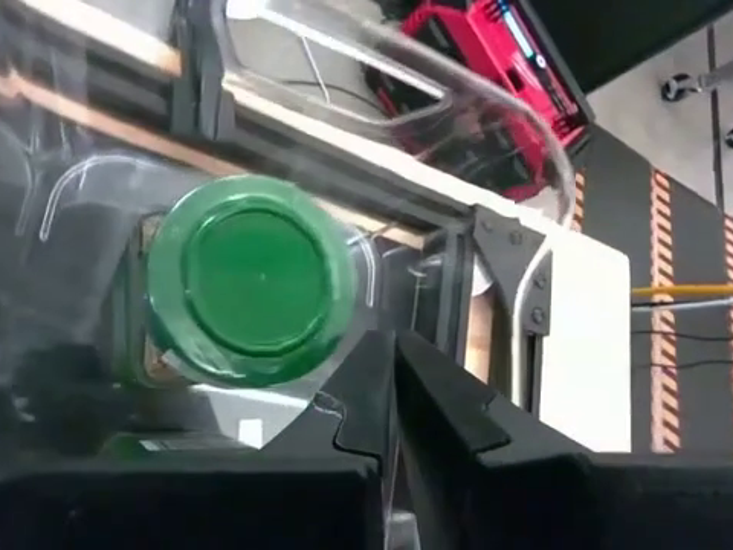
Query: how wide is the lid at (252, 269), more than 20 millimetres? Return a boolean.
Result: true
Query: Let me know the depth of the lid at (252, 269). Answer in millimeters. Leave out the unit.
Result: 103
